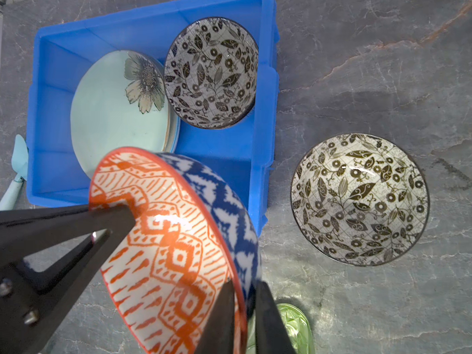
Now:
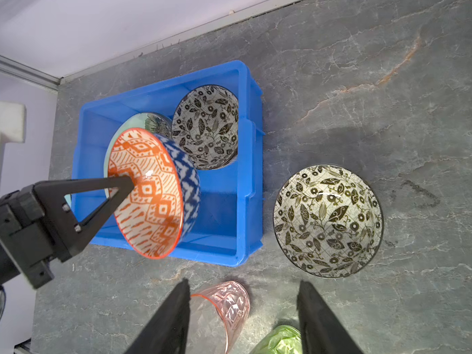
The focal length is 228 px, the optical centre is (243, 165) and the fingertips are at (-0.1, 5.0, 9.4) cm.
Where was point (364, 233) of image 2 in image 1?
[394, 216]
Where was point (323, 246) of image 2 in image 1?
[342, 226]
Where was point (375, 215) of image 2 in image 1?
[416, 197]
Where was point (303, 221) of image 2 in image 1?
[320, 197]
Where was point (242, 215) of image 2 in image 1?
[257, 188]
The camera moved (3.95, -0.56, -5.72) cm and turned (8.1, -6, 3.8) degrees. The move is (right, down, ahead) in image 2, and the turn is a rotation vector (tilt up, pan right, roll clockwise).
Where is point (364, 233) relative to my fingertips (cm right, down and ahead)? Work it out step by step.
Same point in image 1: (394, 216)
Lens distortion: small
Without the rotation = (394, 216) rotated by (-8.1, 6, -3.8) degrees = (443, 245)
Parallax in x = 443 - 364 = 79 px
Pixels from centre = 443 - 243 = 200 px
Depth = (focal length * move right - pixels from centre * move ahead) / parallax = (228 * 3.95 - 200 * (-5.72)) / 79 = (900.6 - (-1144)) / 79 = 2044.6 / 79 = 25.9 cm
Right of the camera: about 13.9 cm
Down from the camera: about 7.3 cm
From the fingertips = (right, down, depth) - fingertips = (13.9, 7.3, 25.9) - (-0.1, 5.0, 9.4) = (14.0, 2.3, 16.5) cm
Would the fingertips close on that exact spot? no
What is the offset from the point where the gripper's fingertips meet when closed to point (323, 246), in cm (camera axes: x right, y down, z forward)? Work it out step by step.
Same point in image 1: (342, 226)
Lens distortion: small
Without the rotation = (342, 226) rotated by (-8.1, 6, -3.8) degrees = (383, 258)
Parallax in x = 383 - 323 = 60 px
Pixels from centre = 383 - 243 = 140 px
Depth = (focal length * move right - pixels from centre * move ahead) / parallax = (228 * 3.95 - 140 * (-5.72)) / 60 = (900.6 - (-800.8)) / 60 = 1701.4 / 60 = 28.4 cm
Right of the camera: about 9.9 cm
Down from the camera: about 9.5 cm
From the fingertips = (right, down, depth) - fingertips = (9.9, 9.5, 28.4) - (-0.1, 5.0, 9.4) = (10.0, 4.5, 19.0) cm
Would the fingertips close on that exact spot? no
